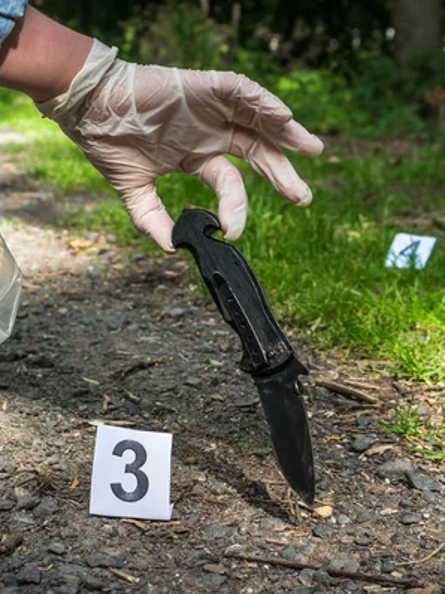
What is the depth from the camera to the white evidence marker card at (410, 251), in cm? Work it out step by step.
Edges: (387, 251), (432, 251)
Real span across the view ≈ 5.0 cm
Span in pixels = 432 − 387 = 45 px
Focal length ≈ 990 px
Depth = focal length × real span / span in pixels = 990 × 5.0 / 45 = 110.0 cm
